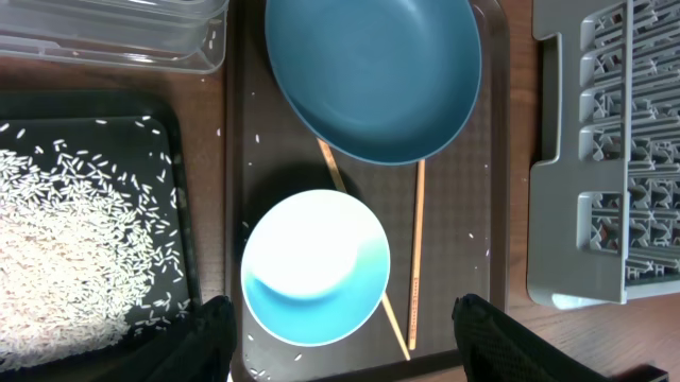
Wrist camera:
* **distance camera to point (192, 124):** 27.1 cm
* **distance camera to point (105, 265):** 24.7 cm
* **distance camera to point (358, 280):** 30.4 cm
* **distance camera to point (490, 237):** 38.9 cm
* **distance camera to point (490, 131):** 38.9 cm
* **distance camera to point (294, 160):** 30.2 cm
